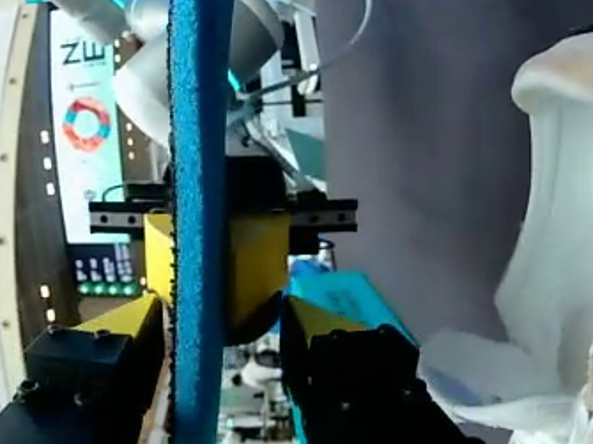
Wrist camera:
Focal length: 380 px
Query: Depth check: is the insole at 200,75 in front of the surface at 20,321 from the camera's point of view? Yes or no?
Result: Yes.
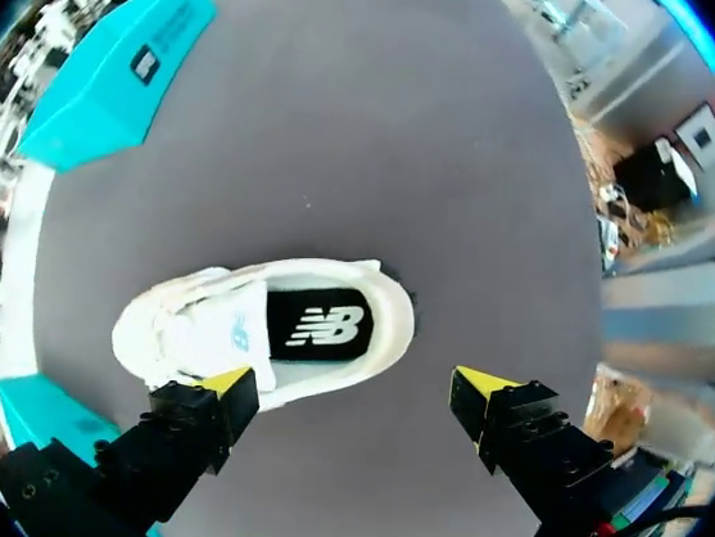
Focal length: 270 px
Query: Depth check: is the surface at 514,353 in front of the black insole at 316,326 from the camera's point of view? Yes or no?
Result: No.
